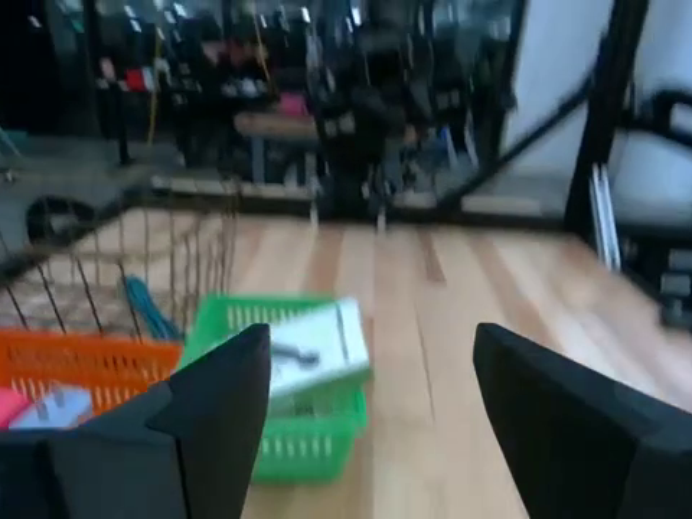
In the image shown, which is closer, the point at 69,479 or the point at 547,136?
the point at 69,479

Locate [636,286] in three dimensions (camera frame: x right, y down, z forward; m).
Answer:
(0.361, 0.033, 0.586)

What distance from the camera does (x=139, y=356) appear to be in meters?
0.307

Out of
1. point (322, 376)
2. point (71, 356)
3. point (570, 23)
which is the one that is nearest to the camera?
point (322, 376)

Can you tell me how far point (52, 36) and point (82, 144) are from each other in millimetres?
874

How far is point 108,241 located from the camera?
0.620 metres

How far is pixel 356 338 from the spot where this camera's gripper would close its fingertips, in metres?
0.188

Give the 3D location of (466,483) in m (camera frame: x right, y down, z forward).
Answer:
(0.074, 0.139, 0.288)

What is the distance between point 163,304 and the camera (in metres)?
0.471

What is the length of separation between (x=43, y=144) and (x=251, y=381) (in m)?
4.865

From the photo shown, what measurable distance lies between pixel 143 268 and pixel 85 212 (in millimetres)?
181

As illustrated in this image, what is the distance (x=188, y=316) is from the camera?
45.6 centimetres

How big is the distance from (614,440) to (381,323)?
403mm

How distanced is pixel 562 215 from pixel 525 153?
0.135 metres

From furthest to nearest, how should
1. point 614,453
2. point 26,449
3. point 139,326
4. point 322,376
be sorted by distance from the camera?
point 139,326 → point 322,376 → point 614,453 → point 26,449

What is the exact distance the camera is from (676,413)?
0.067 metres

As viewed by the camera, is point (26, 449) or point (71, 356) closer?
point (26, 449)

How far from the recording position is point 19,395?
283 millimetres

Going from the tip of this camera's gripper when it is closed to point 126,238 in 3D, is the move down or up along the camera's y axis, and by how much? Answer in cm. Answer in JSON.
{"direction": "up", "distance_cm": 4.9}

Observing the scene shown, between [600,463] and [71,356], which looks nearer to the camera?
[600,463]

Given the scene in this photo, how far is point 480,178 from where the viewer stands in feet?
2.399

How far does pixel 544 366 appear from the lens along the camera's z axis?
8.2cm

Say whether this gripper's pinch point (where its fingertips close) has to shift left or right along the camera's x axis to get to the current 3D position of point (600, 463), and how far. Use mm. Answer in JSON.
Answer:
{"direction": "right", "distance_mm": 28}

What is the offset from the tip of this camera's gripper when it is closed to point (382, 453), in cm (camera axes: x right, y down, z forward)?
(1.7, 10.8, 19.7)

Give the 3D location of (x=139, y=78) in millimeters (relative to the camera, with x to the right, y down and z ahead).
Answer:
(-1690, -1476, 3765)

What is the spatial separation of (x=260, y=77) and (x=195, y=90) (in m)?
0.546

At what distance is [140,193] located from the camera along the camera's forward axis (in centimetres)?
77.3
